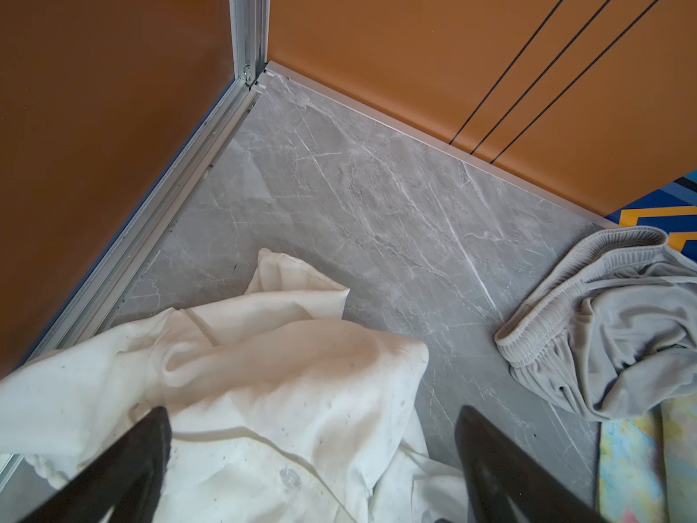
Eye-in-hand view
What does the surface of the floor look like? It is grey with thin, pale veins running across it, like marble.
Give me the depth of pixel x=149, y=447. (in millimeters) Seen from the camera, pixel x=149, y=447 lies at a depth of 75 millimeters.
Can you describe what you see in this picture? Between two dark gripper fingers, a crumpled white cloth lies on a grey floor in a corner between orange-brown panels, with a grey garment with a gathered waistband and some patterned fabric to the right.
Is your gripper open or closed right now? It's open
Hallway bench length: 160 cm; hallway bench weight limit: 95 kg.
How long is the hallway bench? 160 cm
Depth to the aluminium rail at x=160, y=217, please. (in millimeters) Seen from the camera, the aluminium rail at x=160, y=217 lies at a depth of 311 millimeters.
